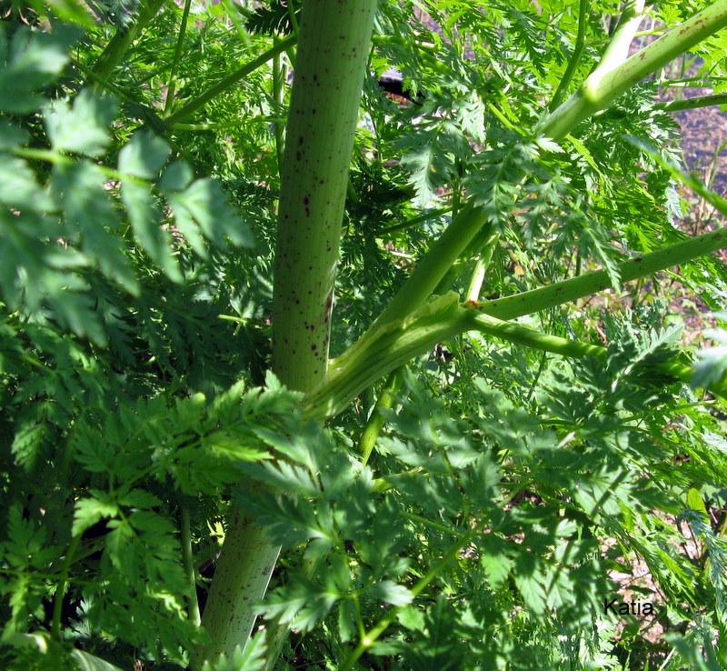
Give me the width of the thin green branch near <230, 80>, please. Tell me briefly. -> roughly 0.007 m
